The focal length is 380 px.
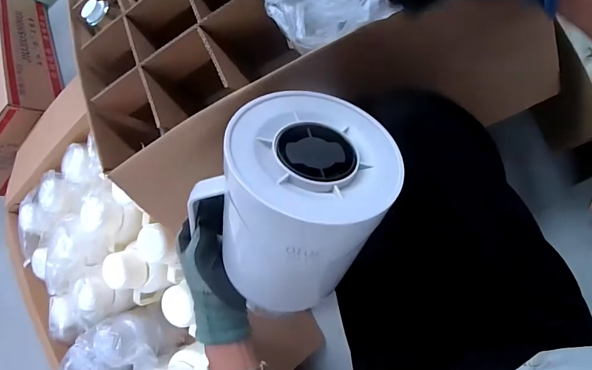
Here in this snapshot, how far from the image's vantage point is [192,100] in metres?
0.550

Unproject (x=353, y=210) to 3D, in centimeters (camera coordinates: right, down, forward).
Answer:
(3.7, 1.6, 24.5)

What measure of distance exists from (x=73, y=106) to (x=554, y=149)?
1095mm

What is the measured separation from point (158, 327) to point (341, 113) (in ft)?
2.418

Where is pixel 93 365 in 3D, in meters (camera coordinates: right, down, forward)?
(-0.459, 0.405, 0.714)

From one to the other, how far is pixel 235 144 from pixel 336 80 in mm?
240

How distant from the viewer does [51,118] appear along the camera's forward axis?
0.877 metres

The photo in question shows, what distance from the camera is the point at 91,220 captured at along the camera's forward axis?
73.0 centimetres

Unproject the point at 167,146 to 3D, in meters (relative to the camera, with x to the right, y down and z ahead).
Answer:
(-0.165, -0.052, 0.475)

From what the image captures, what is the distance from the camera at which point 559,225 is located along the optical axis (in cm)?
61.8

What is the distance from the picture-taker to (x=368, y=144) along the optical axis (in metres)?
0.282

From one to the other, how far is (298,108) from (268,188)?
8.4 centimetres

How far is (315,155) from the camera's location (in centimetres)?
26.8

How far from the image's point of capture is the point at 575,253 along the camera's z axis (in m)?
0.588

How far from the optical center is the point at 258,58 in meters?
0.547

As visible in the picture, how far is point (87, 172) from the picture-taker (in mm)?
739
